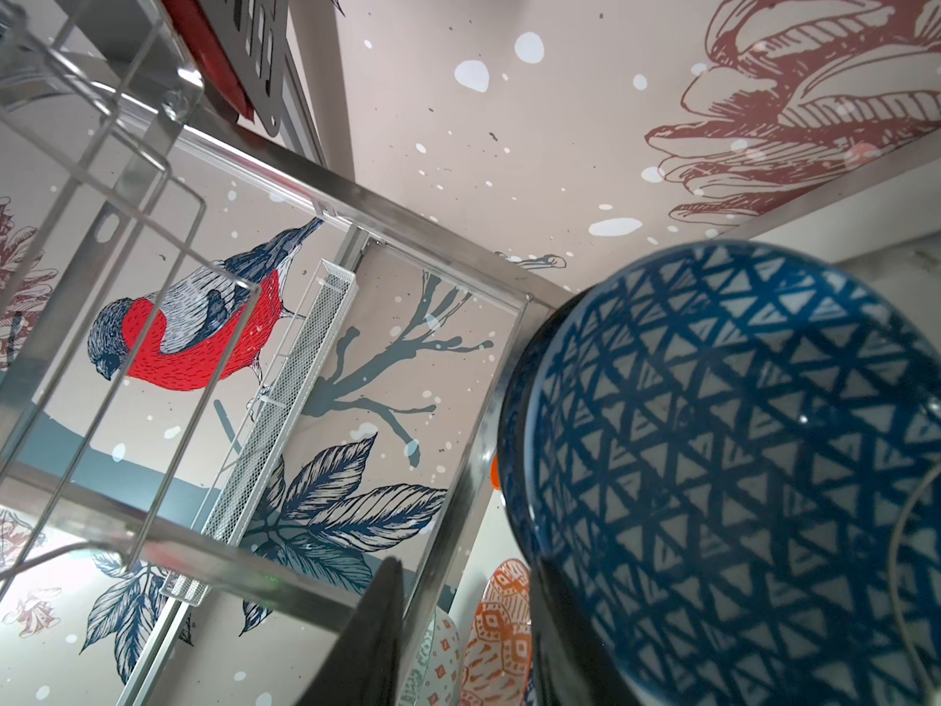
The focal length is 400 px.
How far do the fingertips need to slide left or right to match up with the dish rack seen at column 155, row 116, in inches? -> 5.4 to the left
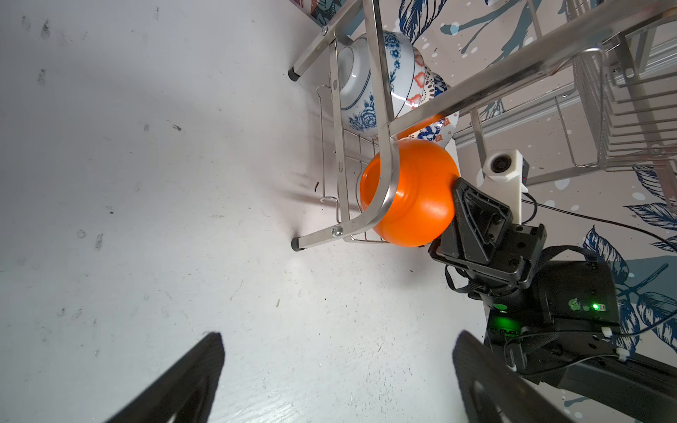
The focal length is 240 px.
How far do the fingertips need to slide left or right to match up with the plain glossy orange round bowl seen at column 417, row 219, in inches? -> 3.0 to the right
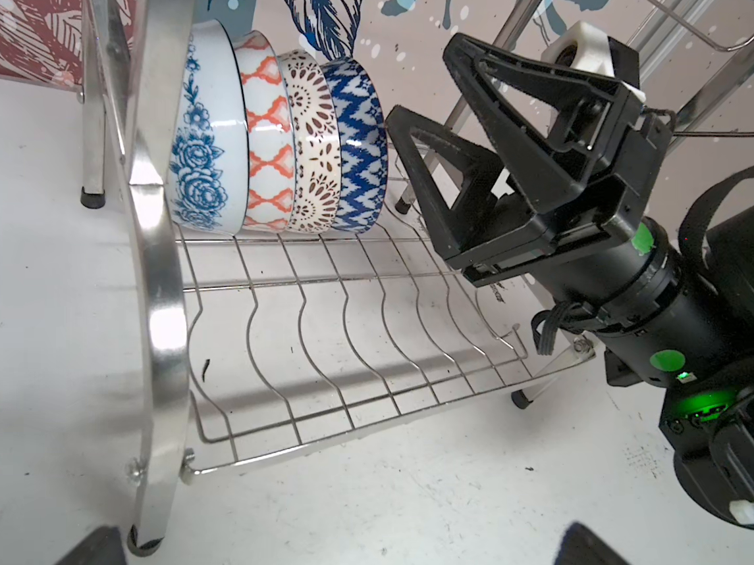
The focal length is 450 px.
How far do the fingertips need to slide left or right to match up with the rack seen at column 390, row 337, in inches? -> 1.9 to the right
